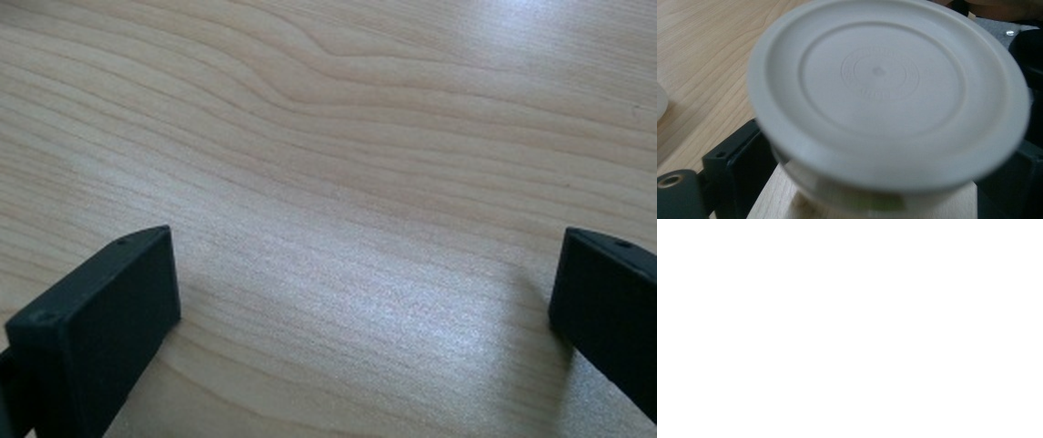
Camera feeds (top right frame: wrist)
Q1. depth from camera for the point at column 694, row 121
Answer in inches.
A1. 5.8in

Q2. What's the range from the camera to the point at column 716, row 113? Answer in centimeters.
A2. 15.2cm

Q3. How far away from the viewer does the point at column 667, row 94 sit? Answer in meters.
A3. 0.160m

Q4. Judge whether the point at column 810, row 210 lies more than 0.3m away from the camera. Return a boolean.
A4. false

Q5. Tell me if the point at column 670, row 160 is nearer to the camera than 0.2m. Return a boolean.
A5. true

